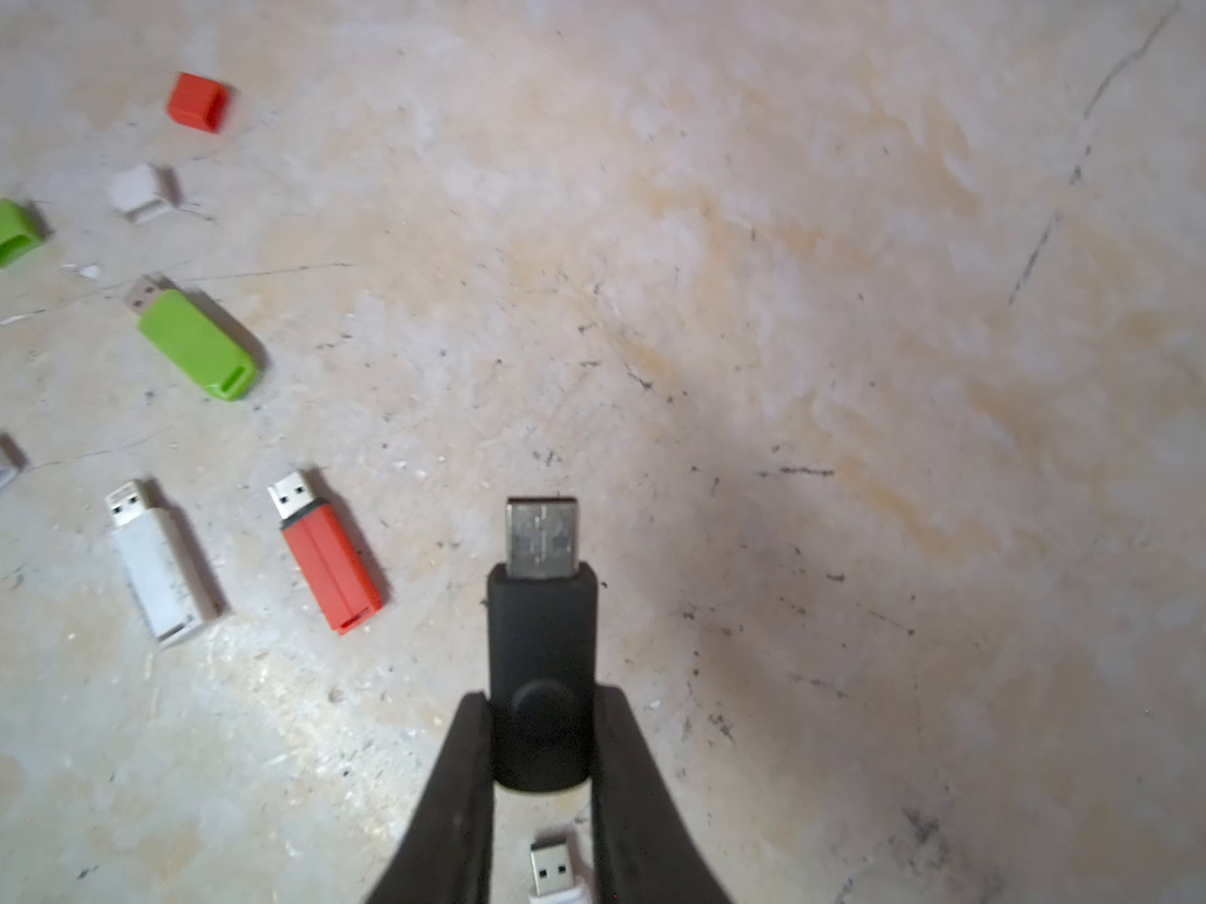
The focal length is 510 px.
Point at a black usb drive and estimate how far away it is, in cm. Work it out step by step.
Position in the image: (540, 585)
Edge pixels: (542, 499), (542, 792)
Size in pixels = 792 - 499 = 293 px
Actual size ≈ 5.0 cm
Distance = focal length · actual size / size in pixels = 510 · 5.0 / 293 = 8.7 cm
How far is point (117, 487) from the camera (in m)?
0.18
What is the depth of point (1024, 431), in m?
0.18
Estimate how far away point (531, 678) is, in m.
0.09
